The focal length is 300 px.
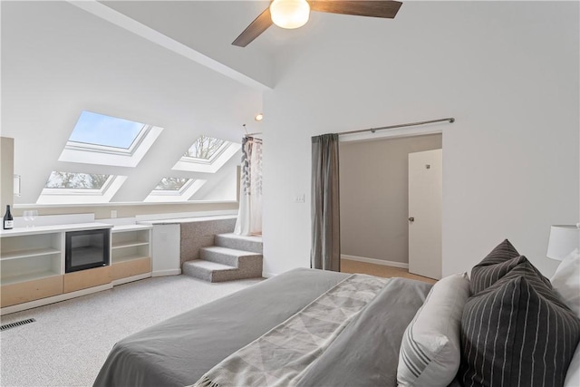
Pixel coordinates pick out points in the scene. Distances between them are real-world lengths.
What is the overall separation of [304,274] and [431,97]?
7.55 ft

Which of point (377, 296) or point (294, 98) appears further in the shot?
point (294, 98)

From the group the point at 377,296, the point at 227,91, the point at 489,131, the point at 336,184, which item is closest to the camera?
the point at 377,296

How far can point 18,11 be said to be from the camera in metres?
2.53

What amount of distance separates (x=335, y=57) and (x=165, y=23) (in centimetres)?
203

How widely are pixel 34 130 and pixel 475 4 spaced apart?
16.5 feet

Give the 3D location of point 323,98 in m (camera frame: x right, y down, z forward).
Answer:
(0.44, -1.26, 3.91)

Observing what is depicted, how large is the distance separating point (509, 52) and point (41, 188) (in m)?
5.80

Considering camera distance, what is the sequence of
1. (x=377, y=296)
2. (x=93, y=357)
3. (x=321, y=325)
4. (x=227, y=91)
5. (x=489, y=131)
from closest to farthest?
(x=321, y=325) → (x=377, y=296) → (x=93, y=357) → (x=489, y=131) → (x=227, y=91)

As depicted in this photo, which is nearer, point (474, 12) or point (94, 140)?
point (474, 12)

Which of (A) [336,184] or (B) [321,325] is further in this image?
(A) [336,184]

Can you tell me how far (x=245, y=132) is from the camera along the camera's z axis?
18.5 feet

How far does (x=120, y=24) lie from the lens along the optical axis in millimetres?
2637

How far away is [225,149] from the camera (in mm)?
6125

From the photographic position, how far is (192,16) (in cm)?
310

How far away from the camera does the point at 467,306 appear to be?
3.62 ft

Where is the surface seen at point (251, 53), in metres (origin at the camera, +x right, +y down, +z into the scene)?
(-0.51, -1.86, 3.94)

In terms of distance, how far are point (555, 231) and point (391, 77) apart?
2.20 metres

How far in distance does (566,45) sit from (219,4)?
10.7 feet

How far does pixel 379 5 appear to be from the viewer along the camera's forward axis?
1860 millimetres

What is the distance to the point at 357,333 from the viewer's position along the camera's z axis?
1.25 metres

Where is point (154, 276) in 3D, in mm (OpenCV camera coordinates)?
(-2045, 1258, 4469)

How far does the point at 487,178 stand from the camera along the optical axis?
2.86 m
